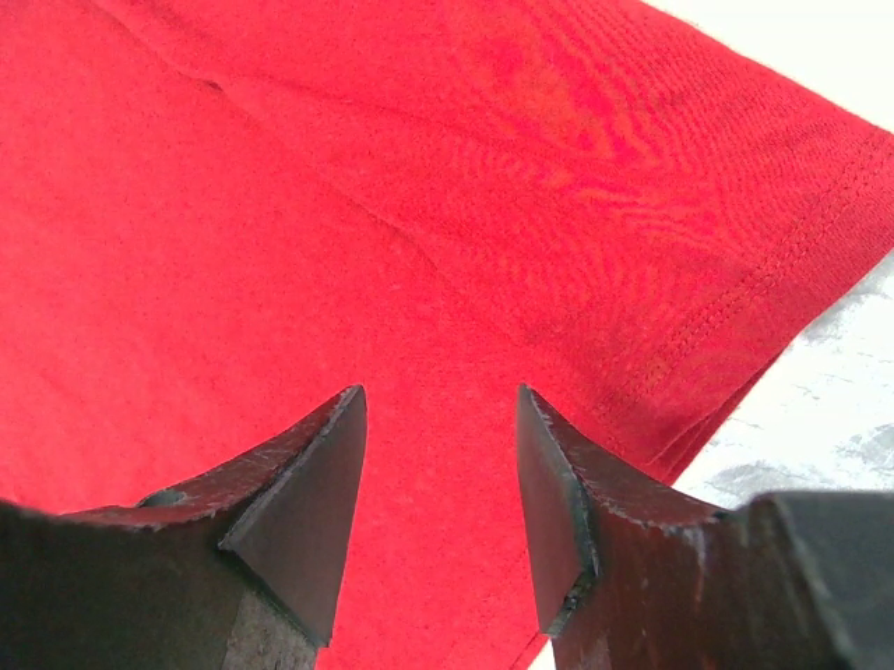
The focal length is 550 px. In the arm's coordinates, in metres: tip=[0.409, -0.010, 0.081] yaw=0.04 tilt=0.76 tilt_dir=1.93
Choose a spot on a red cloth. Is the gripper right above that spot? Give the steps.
Red cloth: pixel (277, 203)
Spot straight below the gripper: (495, 352)
Error right in the image ≈ -0.093 m
Error up in the image ≈ 0.059 m
Image right, in the arm's axes = (cos(yaw), sin(yaw)) = (cos(0.04), sin(0.04)) = (0.999, 0.040)
Image up, in the arm's axes = (-sin(yaw), cos(yaw)) = (-0.040, 0.999)
Move = error right × image right + error up × image up = -0.093 × (0.999, 0.040) + 0.059 × (-0.040, 0.999) = (-0.095, 0.055) m
Target = tip + move = (0.409, -0.010) + (-0.095, 0.055) = (0.314, 0.045) m
Length of the move = √((-0.095)² + 0.055²) = 0.110 m
Lined up (within 0.02 m)? 0.110 ≥ 0.02, so no
